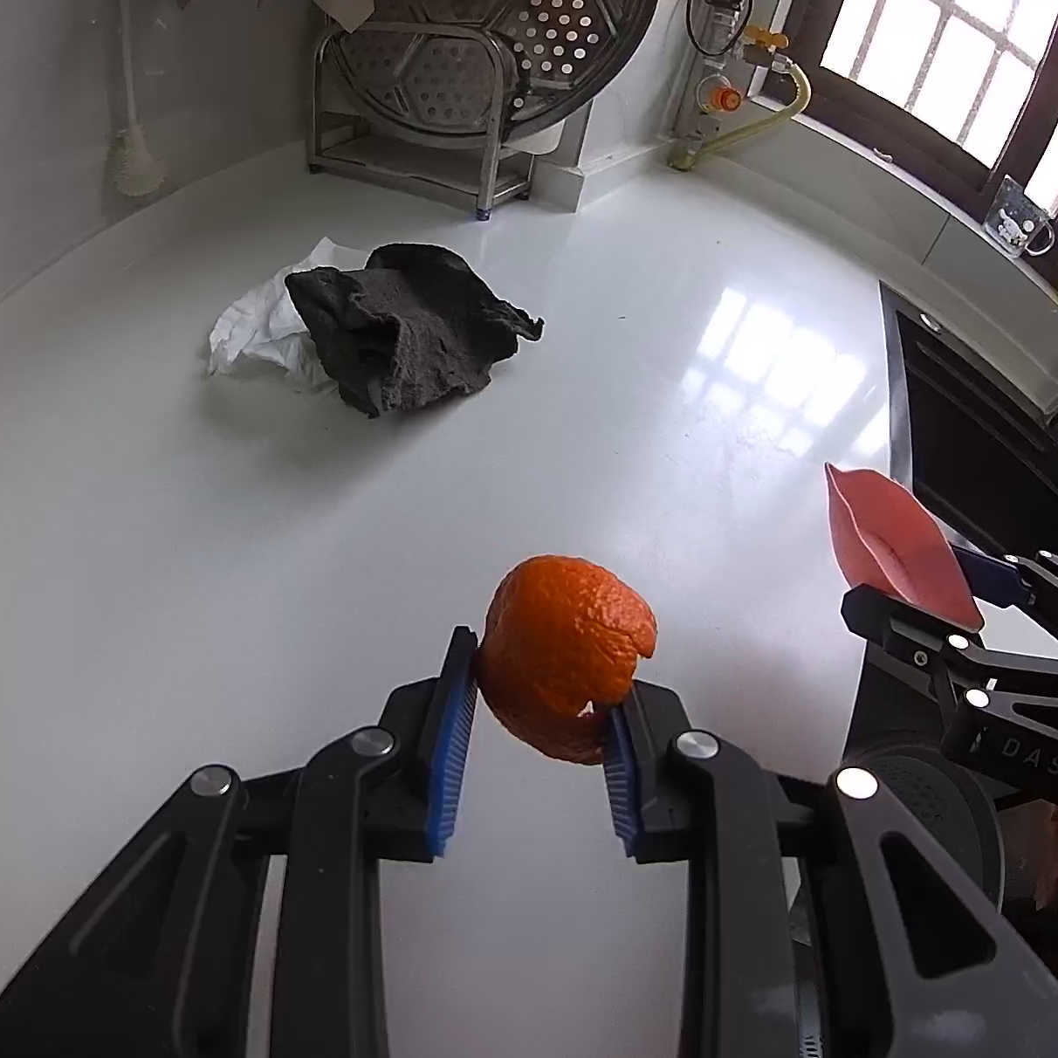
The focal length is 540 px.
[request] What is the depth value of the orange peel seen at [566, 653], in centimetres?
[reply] 9.4 centimetres
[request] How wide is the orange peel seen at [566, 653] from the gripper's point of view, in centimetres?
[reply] 3.0 centimetres
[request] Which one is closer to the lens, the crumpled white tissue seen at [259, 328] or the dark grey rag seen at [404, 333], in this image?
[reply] the dark grey rag
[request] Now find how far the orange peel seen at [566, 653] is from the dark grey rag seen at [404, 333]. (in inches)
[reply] 6.3 inches
